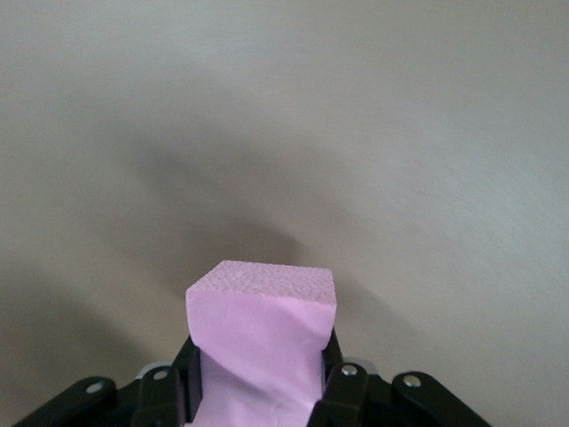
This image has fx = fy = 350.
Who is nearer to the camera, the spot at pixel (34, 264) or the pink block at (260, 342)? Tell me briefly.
It's the pink block at (260, 342).
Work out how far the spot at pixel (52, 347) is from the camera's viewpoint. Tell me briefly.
Estimated at 268 mm.
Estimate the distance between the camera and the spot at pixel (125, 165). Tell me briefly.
Estimated at 241 mm.
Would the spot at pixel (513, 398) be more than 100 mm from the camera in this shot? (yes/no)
yes
